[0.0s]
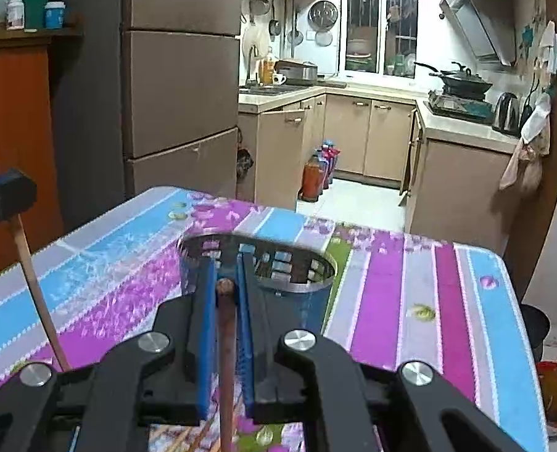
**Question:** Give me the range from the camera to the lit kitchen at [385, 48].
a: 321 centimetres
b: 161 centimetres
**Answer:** a

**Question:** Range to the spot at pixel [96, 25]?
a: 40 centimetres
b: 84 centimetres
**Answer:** b

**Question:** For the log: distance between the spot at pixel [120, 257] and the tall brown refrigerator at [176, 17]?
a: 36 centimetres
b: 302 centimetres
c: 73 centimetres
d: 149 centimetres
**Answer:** c

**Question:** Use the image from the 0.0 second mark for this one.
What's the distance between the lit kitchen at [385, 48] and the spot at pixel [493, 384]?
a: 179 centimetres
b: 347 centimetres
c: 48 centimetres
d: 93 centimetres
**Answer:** b

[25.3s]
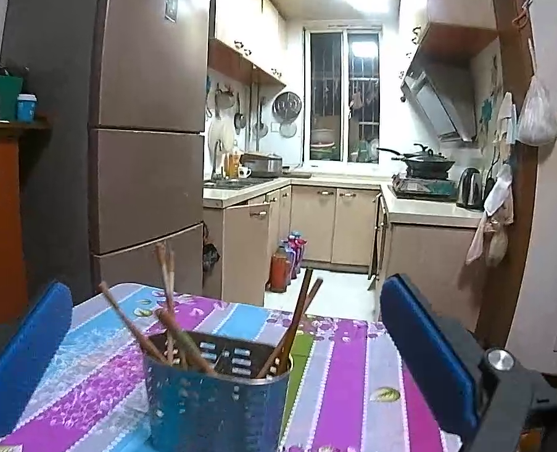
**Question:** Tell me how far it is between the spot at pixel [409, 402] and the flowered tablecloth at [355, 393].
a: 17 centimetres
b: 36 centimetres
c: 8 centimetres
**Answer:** c

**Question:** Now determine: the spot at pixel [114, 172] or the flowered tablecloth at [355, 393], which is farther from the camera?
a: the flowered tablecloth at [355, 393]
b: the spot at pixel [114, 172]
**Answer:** b

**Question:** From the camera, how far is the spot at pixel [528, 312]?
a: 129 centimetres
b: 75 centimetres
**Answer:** a

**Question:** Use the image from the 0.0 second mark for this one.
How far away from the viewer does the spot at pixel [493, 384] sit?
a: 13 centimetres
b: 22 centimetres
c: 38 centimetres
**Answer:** c

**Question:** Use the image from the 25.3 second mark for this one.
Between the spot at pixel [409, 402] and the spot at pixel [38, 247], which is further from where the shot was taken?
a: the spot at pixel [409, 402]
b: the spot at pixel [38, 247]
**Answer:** b

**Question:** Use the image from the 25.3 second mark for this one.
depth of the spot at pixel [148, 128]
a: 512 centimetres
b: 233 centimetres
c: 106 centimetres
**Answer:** c

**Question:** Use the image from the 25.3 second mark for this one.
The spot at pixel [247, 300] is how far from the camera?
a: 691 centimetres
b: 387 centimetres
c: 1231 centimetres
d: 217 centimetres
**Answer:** d

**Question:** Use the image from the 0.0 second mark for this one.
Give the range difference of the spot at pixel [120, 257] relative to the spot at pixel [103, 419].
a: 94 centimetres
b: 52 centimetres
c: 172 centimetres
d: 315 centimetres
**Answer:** b

